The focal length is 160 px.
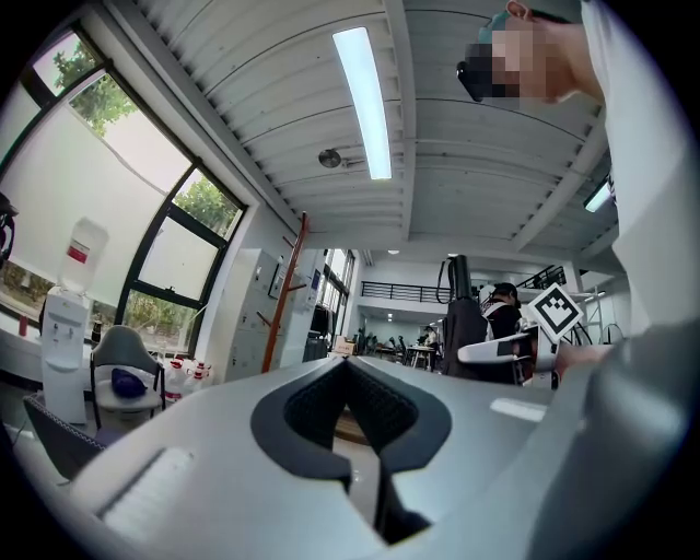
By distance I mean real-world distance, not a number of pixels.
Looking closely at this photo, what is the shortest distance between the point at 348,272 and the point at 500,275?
5538mm

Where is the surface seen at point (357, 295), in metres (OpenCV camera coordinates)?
(0.256, 0.565, 5.101)

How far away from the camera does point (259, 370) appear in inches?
67.49

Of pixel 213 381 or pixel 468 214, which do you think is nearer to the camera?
pixel 213 381

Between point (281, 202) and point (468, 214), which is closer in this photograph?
point (468, 214)

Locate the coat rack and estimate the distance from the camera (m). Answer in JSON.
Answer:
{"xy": [283, 298], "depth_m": 0.701}

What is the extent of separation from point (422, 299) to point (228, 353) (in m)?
4.80

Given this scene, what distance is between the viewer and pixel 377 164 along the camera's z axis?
1243 mm

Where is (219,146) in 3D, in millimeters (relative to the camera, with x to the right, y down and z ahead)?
(-1405, -1433, 1219)

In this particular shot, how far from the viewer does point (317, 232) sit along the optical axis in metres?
3.13

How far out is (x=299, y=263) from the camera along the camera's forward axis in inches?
125.85

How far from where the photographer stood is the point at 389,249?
2779mm

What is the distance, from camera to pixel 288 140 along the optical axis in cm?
141.1

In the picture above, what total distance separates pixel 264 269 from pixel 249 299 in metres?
0.37

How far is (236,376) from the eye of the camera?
138.7 cm

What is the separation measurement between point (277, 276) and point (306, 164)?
1397 millimetres

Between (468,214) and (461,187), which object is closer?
(461,187)

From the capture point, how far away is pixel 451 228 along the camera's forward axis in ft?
7.62
